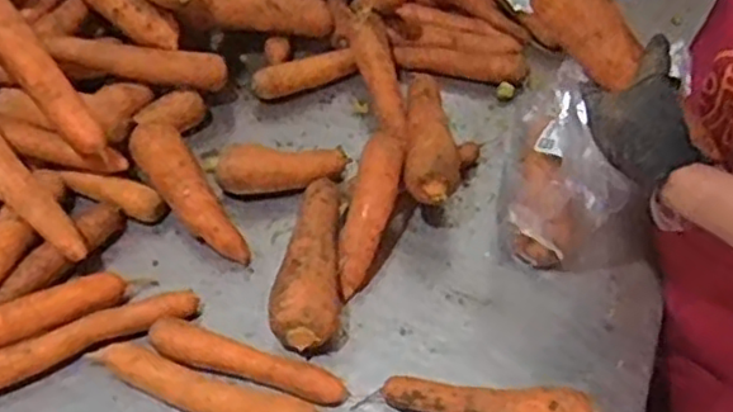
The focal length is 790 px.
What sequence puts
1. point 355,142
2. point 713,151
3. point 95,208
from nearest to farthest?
point 713,151, point 95,208, point 355,142

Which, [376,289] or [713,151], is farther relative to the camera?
[376,289]

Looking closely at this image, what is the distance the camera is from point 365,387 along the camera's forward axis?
2.291ft

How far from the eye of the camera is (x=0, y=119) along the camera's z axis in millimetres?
788

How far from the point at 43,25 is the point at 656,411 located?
79.7 centimetres

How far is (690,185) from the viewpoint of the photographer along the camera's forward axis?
1.869ft

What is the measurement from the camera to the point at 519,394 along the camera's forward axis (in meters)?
0.649

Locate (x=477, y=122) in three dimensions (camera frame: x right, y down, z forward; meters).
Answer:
(0.128, -0.096, 0.907)

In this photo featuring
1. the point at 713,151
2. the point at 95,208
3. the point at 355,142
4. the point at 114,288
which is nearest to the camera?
the point at 713,151

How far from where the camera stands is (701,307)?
71.0cm

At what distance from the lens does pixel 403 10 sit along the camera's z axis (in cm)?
96.5

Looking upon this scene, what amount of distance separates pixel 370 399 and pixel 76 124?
376mm

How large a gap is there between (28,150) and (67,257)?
0.430 ft

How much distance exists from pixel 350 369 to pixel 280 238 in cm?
15.3

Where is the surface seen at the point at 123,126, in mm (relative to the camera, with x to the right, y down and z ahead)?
(-243, -80, 809)

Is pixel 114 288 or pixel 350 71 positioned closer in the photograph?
pixel 114 288

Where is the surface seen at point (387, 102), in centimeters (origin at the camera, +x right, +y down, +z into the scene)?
(2.4, -11.6, 88.3)

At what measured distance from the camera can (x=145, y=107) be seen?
85.3 cm

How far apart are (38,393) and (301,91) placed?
42.8cm

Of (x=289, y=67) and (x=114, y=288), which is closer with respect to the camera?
(x=114, y=288)

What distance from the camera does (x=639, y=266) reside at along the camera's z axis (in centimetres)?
76.8

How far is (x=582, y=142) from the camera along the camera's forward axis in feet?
2.256

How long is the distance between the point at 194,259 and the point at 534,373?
1.132 ft
